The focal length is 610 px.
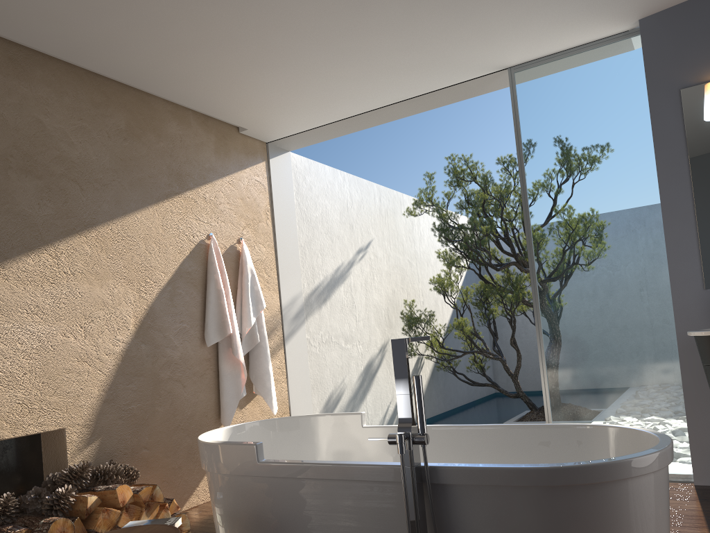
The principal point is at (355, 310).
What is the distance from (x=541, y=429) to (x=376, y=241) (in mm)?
4821

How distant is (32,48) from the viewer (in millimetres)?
3738

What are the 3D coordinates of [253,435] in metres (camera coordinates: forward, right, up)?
(3.29, -0.55, -0.67)

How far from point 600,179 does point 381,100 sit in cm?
182

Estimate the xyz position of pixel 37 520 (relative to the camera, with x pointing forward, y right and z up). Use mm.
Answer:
(3187, -1649, -1089)

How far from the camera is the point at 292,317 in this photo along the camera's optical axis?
5.74 m

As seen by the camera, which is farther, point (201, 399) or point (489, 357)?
point (489, 357)

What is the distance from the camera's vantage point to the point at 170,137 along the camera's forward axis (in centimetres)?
465

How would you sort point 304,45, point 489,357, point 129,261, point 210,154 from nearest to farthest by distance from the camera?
point 304,45 < point 129,261 < point 210,154 < point 489,357

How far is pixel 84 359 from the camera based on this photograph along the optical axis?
3821 mm

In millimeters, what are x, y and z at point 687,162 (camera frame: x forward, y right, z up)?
(3855, 2090, 936)

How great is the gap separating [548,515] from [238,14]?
306cm

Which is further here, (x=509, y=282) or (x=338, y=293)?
(x=509, y=282)

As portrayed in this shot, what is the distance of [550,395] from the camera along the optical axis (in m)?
4.40

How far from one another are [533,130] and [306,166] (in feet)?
8.27

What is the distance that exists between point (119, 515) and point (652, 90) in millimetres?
4167

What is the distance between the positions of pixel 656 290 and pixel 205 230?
3.32 m

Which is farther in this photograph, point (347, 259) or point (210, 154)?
point (347, 259)

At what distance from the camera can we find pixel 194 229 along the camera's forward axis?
15.6 feet

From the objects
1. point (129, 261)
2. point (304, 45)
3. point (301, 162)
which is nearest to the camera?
point (304, 45)

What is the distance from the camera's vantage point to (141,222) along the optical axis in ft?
14.2

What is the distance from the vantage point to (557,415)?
438 cm

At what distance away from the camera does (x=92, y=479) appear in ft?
11.9
